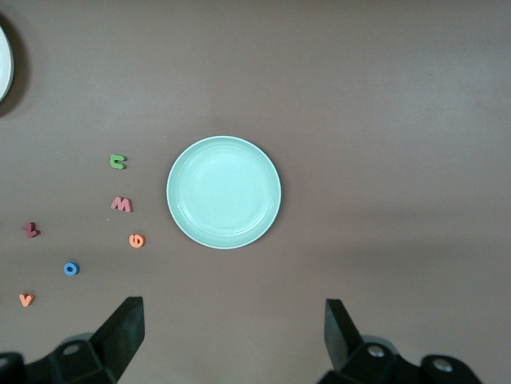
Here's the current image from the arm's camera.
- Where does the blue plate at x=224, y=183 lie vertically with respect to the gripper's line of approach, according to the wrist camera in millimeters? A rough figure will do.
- Shift 32 millimetres up to line up.
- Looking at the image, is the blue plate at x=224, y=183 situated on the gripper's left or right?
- Confirmed: left.
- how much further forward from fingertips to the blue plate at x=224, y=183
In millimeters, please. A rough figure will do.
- 393 millimetres along the approach axis.
